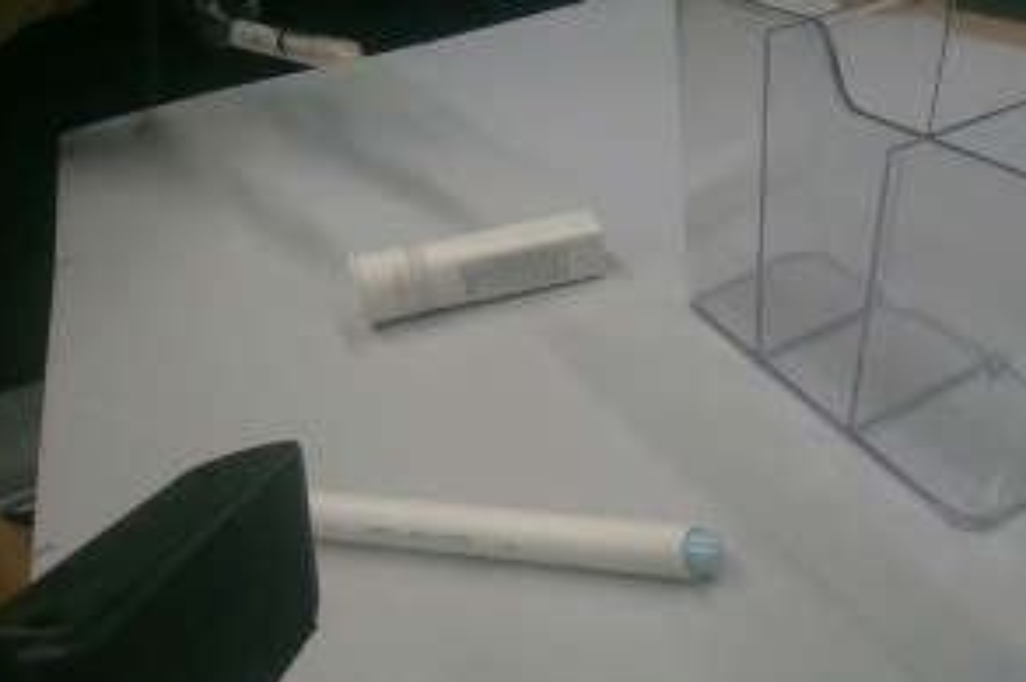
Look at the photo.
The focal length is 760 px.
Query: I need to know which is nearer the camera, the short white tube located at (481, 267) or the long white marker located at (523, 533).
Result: The long white marker is nearer the lens.
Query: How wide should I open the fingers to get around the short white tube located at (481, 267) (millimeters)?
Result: Somewhere near 24 millimeters.
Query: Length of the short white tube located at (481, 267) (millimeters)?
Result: About 87 millimeters, I think.
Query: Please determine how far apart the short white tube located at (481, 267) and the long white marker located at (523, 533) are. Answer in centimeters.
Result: Roughly 12.1 centimeters.
